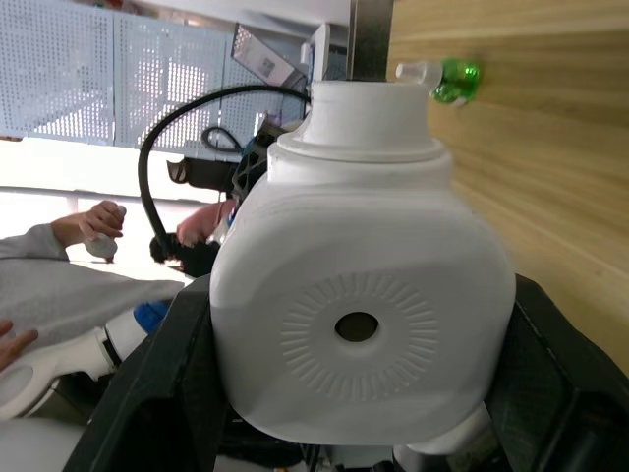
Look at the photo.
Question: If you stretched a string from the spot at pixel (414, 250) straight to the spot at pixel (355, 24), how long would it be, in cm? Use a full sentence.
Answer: The distance from the spot at pixel (414, 250) to the spot at pixel (355, 24) is 5 cm.

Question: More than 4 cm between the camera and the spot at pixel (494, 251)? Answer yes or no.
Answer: yes

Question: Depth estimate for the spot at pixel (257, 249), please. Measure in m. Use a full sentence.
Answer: The camera sees the spot at pixel (257, 249) at a depth of 0.06 m.

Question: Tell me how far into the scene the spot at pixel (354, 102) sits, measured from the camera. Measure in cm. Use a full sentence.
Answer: The spot at pixel (354, 102) is at a depth of 6 cm.

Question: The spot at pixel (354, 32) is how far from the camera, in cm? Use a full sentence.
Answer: The estimated depth of the spot at pixel (354, 32) from the camera is 8 cm.

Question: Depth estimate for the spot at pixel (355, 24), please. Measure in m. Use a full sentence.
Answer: The range from the camera to the spot at pixel (355, 24) is 0.07 m.

